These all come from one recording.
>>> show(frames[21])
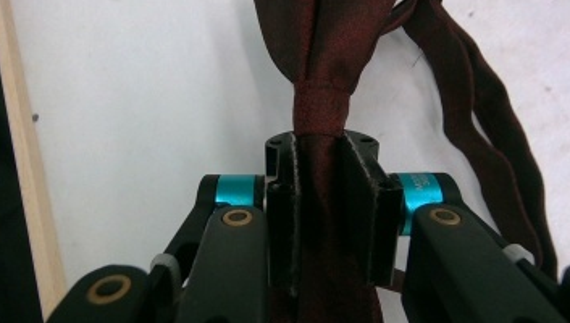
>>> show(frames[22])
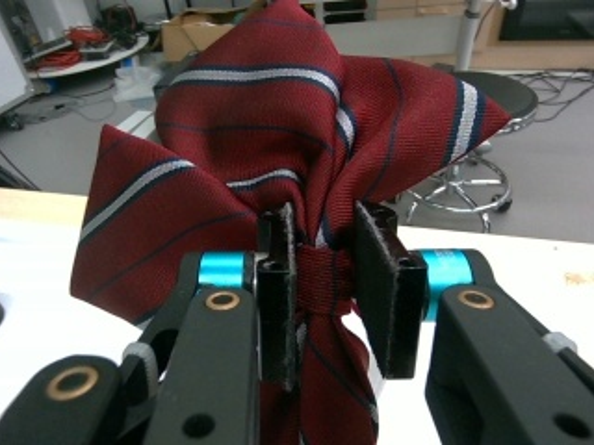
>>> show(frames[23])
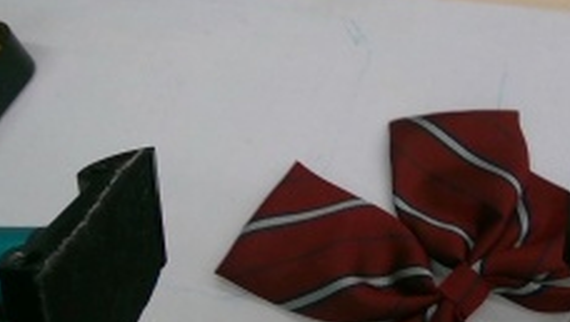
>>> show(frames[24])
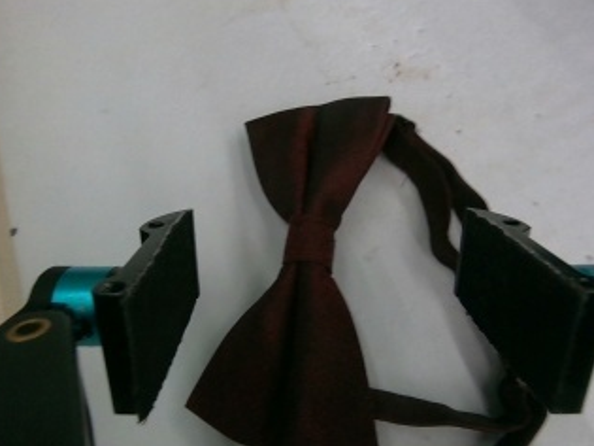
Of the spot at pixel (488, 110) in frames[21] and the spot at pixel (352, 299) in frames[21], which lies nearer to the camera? the spot at pixel (352, 299) in frames[21]
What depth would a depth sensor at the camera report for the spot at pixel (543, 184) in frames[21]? 127 mm
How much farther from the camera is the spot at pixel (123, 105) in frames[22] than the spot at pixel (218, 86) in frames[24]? 2058 mm
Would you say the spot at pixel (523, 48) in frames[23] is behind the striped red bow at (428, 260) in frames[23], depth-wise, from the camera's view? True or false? true
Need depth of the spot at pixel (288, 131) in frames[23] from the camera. 276 mm
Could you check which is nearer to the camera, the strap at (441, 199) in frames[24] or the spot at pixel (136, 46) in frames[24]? the strap at (441, 199) in frames[24]
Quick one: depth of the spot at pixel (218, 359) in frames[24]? 109 mm
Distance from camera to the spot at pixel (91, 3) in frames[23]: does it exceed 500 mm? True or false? false
